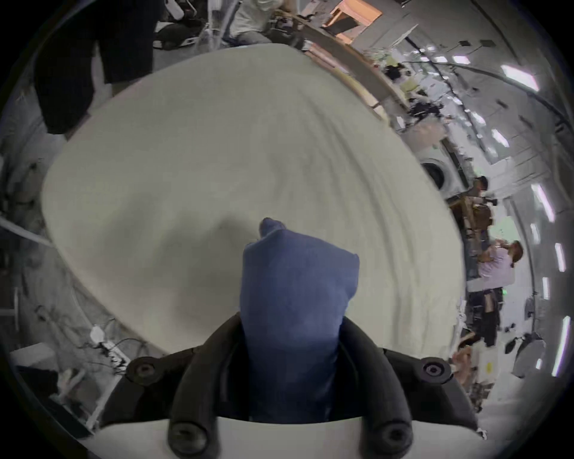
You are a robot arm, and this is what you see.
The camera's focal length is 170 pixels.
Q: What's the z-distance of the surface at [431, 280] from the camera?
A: Approximately 43.6 cm.
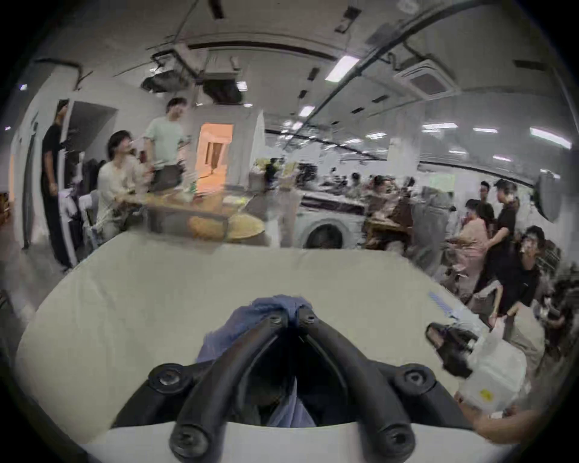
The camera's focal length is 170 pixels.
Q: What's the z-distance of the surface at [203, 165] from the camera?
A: Approximately 527.3 cm.
